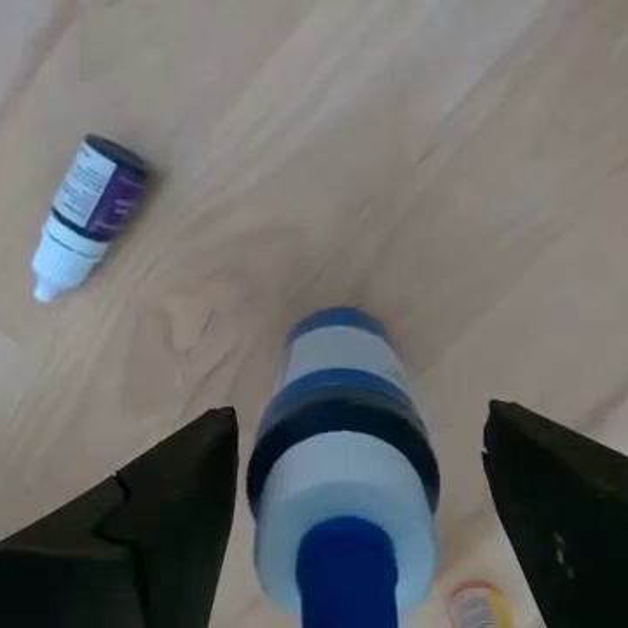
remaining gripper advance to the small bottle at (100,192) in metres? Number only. 0.06
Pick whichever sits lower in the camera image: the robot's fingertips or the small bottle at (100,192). The robot's fingertips.
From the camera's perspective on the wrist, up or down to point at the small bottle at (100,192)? up
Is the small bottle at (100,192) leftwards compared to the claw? Yes.
